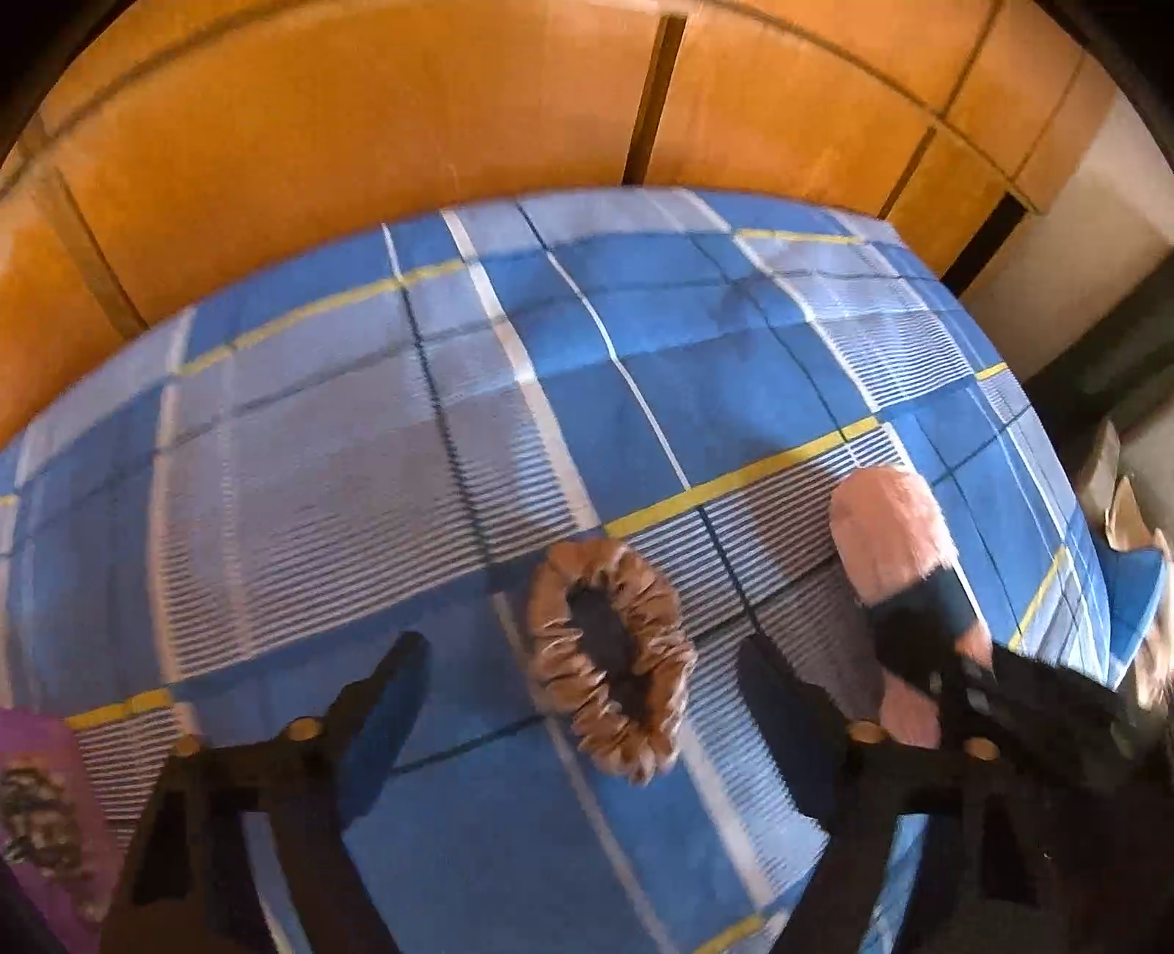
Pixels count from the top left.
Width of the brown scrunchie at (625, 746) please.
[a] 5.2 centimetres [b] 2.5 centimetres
a
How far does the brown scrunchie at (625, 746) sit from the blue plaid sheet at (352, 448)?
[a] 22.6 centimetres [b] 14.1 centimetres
b
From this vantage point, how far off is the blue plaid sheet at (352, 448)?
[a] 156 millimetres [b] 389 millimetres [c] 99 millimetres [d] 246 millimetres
a
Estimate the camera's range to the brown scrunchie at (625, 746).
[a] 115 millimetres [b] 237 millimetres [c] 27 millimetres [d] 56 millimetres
a
